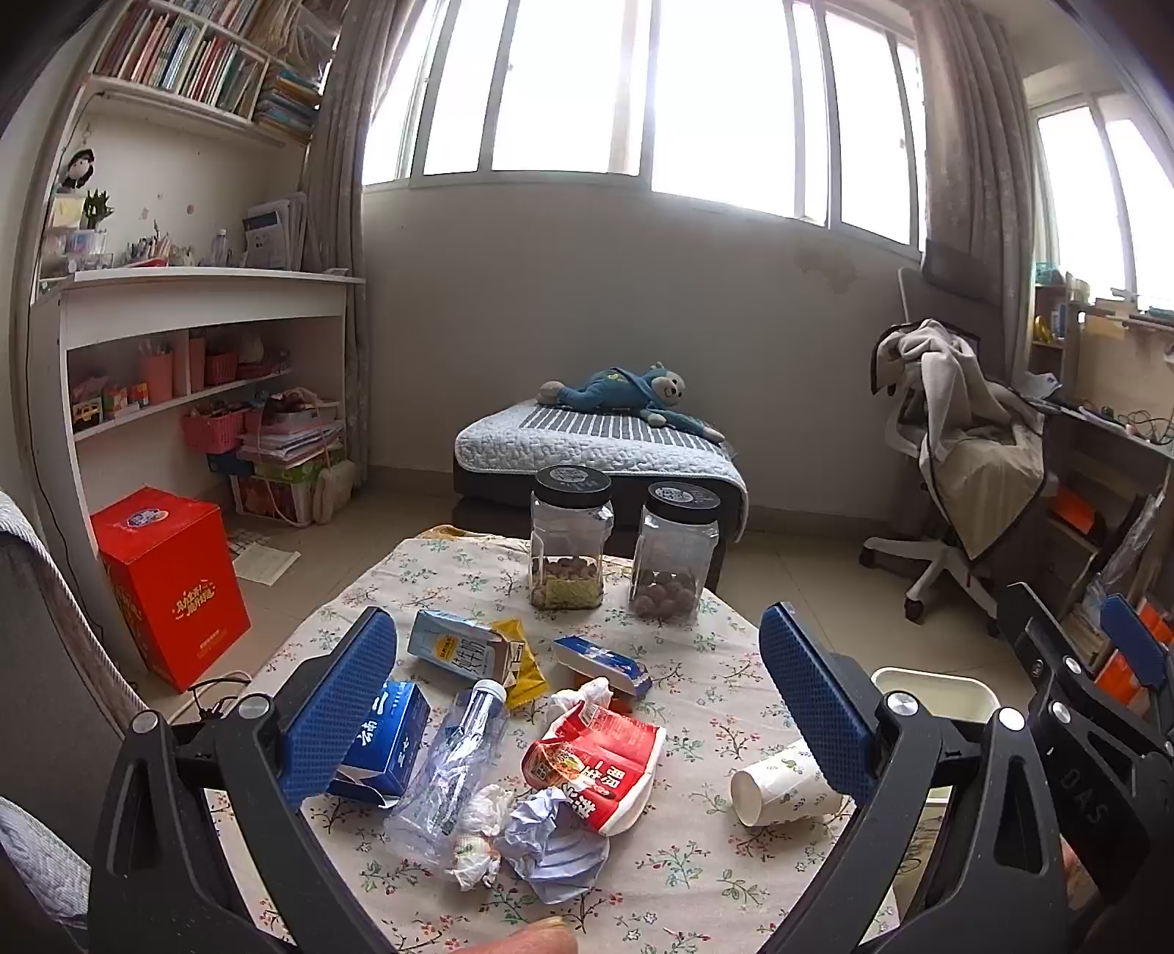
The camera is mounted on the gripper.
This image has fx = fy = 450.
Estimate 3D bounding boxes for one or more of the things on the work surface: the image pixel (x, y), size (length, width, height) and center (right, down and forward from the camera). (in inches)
1. clear plastic bottle: [424, 821]; [6.3, 1.9, 2.2]; [-3.9, 8.8, 11.2] in
2. blue box: [624, 674]; [4.0, 1.7, 1.5]; [0.7, 7.7, 17.0] in

